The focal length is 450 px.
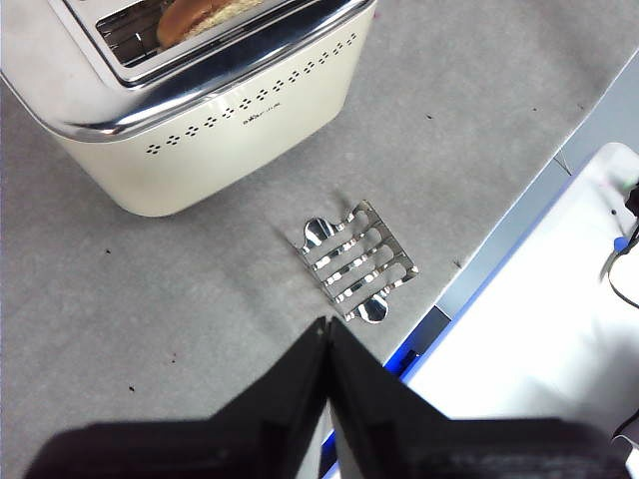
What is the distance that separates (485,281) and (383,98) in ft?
0.727

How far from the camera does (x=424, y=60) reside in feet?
1.668

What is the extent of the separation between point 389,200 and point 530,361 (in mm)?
209

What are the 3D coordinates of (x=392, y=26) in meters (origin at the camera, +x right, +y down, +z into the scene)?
(0.074, -0.241, 0.513)

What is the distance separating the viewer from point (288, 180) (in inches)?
17.76

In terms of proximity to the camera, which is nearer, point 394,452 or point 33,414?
point 394,452

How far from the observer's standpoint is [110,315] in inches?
15.58

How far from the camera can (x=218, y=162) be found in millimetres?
358

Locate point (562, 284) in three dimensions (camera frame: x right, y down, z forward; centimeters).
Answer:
(24.2, 4.6, 46.8)

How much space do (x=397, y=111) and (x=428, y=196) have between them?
0.099 metres

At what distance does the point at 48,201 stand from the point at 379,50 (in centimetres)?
36.7

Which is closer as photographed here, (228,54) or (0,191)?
(228,54)

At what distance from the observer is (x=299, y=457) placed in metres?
0.084

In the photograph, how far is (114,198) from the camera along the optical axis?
366 millimetres

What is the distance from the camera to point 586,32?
0.551 metres

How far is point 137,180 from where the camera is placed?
0.315 metres

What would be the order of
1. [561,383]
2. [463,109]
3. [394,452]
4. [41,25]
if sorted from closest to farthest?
[394,452]
[41,25]
[561,383]
[463,109]
